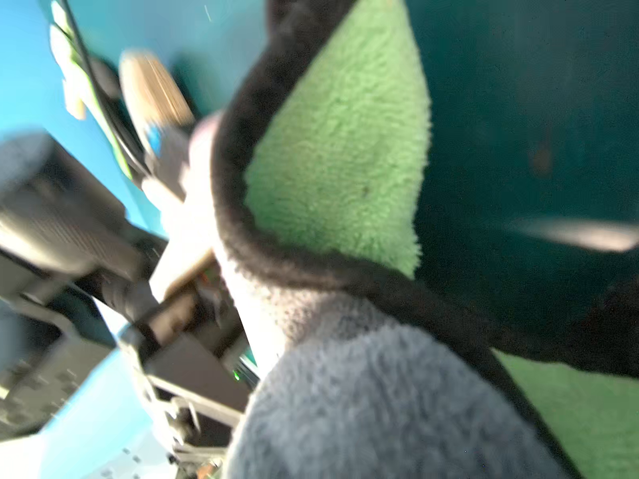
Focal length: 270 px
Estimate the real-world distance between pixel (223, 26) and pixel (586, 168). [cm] About 17.5 cm.
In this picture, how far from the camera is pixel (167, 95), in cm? About 20.2 cm.
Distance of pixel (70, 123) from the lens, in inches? About 19.9 in.
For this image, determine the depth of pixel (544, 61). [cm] About 7.3 cm.
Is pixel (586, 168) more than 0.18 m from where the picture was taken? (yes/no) No.
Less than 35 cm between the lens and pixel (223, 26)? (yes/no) Yes.
